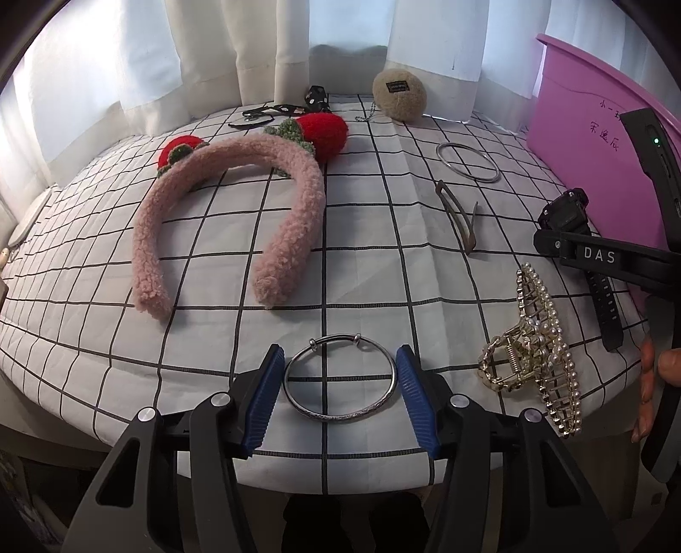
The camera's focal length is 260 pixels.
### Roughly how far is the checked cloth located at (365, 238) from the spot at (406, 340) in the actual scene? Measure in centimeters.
7.1 cm.

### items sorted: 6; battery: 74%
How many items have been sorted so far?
6 items have been sorted so far.

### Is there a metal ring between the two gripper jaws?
Yes, a thin silver-coloured ring lies between the jaws.

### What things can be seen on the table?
Fuzzy headband, metal rings, hair clips, black watch, fuzzy ball, pink tub

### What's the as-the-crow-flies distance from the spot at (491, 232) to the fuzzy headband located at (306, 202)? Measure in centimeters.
14.1 cm.

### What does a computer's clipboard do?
It temporarily holds text or files you have copied or cut so you can paste them elsewhere.

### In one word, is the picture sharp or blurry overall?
Sharp

